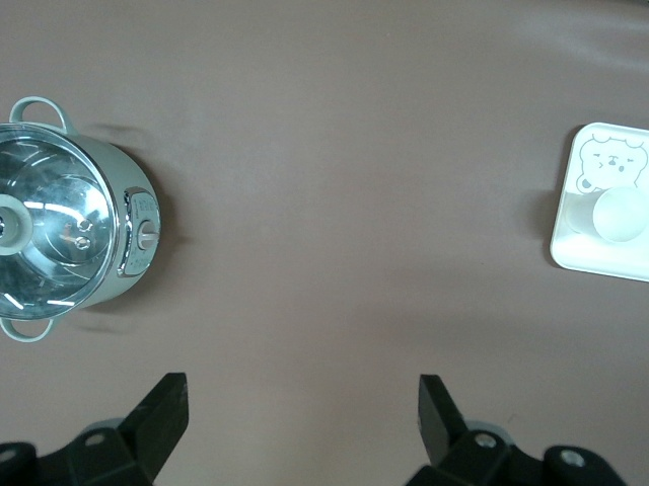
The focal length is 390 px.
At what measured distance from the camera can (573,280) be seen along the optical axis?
607 millimetres

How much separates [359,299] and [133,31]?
1.741 ft

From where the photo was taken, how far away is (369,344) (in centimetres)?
62.1

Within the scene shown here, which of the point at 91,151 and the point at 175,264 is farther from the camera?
the point at 175,264

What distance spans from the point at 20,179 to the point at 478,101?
0.66 metres

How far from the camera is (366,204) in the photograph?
602 millimetres

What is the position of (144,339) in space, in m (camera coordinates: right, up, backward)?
(-0.294, -0.148, -0.626)

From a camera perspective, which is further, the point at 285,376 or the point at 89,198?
the point at 285,376

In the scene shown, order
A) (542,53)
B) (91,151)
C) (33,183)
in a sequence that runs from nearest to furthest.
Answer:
(91,151)
(33,183)
(542,53)

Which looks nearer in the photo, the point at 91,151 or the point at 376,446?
the point at 91,151

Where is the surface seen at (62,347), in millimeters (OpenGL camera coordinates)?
(-429, -163, -629)

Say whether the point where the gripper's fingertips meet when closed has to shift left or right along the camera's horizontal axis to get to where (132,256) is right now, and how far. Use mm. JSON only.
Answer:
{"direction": "left", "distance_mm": 246}

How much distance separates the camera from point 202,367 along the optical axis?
2.064 ft

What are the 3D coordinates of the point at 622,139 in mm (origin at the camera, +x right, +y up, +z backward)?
(441, 162, -583)

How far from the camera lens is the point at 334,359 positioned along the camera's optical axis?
0.62 m

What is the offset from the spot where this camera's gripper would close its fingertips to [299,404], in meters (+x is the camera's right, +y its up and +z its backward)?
(-0.035, -0.191, -0.467)

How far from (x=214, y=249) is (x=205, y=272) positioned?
0.04 m

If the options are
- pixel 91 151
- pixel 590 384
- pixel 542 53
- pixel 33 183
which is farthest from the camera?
pixel 590 384

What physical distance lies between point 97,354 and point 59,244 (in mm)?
207

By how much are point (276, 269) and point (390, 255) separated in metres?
0.18

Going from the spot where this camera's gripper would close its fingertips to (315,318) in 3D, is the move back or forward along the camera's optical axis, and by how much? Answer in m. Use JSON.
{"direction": "forward", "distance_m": 0.455}

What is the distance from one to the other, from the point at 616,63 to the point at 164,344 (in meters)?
0.81

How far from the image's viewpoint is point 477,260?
607mm

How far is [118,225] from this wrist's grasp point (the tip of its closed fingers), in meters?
0.41

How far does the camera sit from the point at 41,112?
0.59 metres

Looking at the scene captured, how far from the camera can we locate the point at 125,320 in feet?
2.05

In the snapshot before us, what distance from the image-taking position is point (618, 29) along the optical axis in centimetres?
57.3
